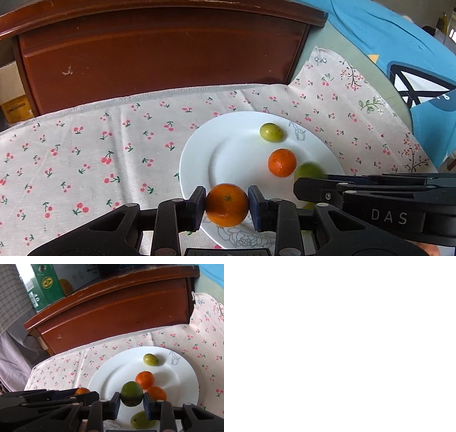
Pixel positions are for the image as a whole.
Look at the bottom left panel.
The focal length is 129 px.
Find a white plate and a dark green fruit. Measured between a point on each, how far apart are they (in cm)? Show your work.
White plate: pixel (188, 380), depth ≈ 20.3 cm
Dark green fruit: pixel (131, 393), depth ≈ 13.3 cm
Difference in the image plane ≈ 9.7 cm
Depth difference = 20.3 - 13.3 = 7.0 cm
Total distance = sqrt(difference in the image plane^2 + depth difference^2) = sqrt(9.7^2 + 7.0^2) = 12.0 cm
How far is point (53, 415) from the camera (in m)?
0.066
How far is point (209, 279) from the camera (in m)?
0.182
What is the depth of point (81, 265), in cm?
29.4
